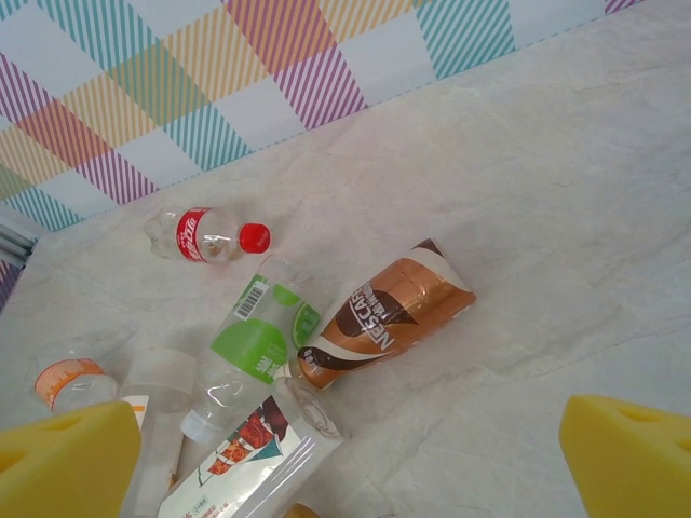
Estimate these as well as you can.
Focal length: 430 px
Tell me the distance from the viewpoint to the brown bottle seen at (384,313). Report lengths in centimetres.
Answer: 28.9
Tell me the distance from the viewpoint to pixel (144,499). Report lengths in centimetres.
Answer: 31.6
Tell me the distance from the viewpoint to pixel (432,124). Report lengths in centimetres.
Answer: 44.7
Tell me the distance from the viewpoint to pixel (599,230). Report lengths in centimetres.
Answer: 31.0
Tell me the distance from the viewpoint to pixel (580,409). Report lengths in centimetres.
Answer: 8.6
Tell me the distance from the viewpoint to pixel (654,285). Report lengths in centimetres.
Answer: 27.6
